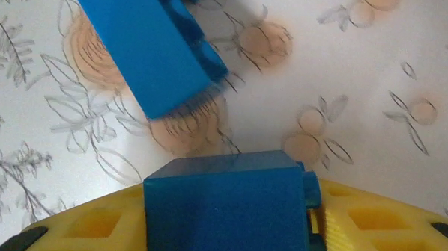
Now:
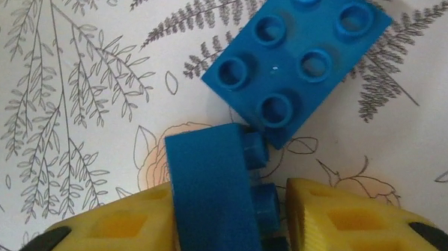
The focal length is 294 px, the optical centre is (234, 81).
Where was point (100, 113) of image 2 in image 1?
out of view
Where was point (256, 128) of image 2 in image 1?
out of view
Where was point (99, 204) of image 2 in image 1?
[24, 72]
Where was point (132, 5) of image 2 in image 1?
out of view
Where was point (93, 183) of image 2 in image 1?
[18, 54]
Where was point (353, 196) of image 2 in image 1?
on the gripper
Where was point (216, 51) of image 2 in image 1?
out of view
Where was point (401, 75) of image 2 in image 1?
out of view
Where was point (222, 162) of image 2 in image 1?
out of view
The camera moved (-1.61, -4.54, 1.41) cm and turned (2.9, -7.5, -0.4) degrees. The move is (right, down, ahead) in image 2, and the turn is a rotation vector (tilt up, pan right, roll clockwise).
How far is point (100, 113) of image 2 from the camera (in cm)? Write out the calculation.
Match in image 1: out of view, so can't triangulate
Estimated depth ≈ 11.8 cm
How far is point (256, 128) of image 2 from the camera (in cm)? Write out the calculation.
Match in image 1: out of view, so can't triangulate
Estimated depth ≈ 8.2 cm
